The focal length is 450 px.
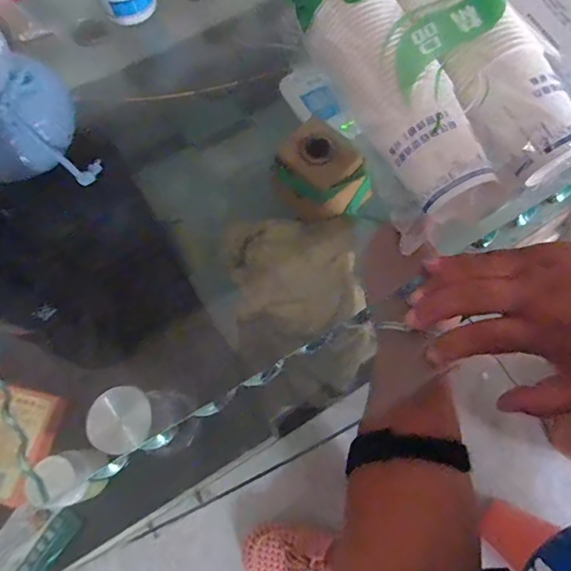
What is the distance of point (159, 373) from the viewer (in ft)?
1.50

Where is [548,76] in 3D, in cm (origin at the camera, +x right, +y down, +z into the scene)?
(18.9, -15.0, 31.4)

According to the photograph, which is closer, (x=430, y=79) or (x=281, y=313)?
(x=430, y=79)

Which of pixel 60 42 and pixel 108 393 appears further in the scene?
pixel 60 42

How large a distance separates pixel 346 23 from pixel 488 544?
71.1cm

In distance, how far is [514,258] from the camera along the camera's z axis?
0.30m

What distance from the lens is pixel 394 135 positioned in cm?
32.4

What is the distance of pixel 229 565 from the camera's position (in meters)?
0.74

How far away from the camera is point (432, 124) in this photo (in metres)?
0.30

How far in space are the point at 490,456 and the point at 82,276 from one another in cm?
68.0

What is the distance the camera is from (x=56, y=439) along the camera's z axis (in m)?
0.43

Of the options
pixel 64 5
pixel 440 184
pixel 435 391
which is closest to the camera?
pixel 440 184

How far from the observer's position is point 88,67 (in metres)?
0.56

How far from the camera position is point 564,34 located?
369mm

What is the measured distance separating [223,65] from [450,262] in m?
0.47

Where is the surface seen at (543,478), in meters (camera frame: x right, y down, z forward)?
(0.411, 0.306, 0.742)

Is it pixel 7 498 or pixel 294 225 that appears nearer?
pixel 7 498

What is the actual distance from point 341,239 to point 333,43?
0.20m

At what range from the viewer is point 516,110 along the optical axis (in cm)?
31.3

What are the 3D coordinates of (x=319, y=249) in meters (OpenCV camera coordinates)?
(0.037, -0.040, 0.487)

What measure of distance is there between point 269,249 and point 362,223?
106 mm

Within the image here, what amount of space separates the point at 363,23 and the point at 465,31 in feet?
0.25

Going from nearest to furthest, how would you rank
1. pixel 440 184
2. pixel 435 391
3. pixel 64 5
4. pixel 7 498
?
pixel 440 184 < pixel 435 391 < pixel 7 498 < pixel 64 5
